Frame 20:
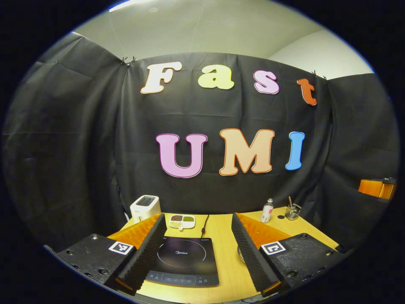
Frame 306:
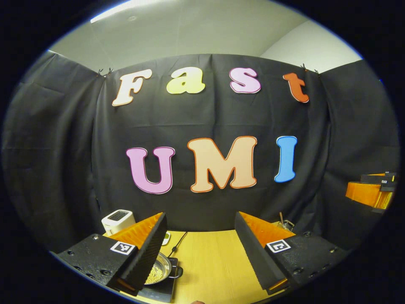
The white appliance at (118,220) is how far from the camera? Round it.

0.52 m.

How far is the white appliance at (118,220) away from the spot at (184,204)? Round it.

0.39 m.

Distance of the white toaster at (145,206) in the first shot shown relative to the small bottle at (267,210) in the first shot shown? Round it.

0.69 m.

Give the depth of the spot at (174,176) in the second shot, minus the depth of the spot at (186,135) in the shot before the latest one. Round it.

-0.10 m.

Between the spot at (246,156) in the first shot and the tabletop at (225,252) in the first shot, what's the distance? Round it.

0.61 m.

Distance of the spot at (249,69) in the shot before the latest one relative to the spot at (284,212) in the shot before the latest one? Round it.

1.22 m.

